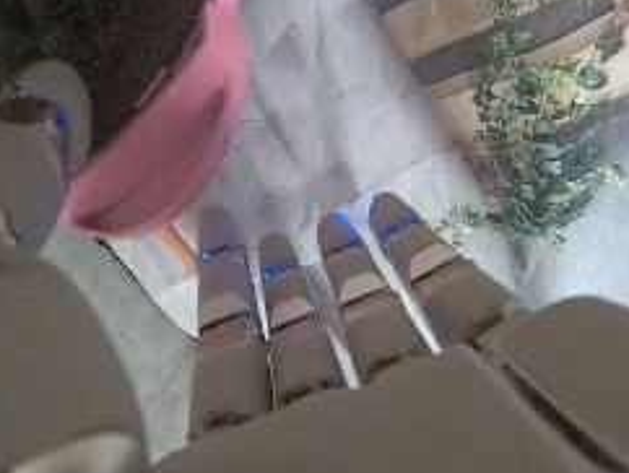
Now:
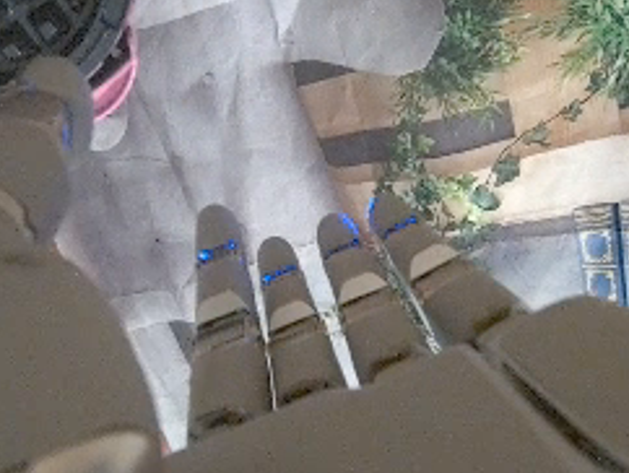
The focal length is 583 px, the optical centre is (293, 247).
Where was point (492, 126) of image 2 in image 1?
[590, 3]
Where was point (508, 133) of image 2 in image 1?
[608, 6]
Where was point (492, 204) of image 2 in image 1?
[599, 81]
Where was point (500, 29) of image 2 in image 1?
out of view
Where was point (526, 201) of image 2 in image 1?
out of view
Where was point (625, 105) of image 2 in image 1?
out of view
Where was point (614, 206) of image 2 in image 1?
out of view
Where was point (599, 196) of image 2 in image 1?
out of view
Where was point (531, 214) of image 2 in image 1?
out of view
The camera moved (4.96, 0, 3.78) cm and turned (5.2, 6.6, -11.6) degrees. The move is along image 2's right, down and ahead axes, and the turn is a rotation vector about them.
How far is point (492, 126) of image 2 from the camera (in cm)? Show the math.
Same point in image 1: (590, 3)
Lens distortion: small, but non-square pixels can throw off triangulation
Depth by eye ≈ 46.4 cm
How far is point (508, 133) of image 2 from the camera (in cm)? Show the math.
Same point in image 1: (608, 6)
Lens distortion: small, but non-square pixels can throw off triangulation
Depth by eye ≈ 46.3 cm
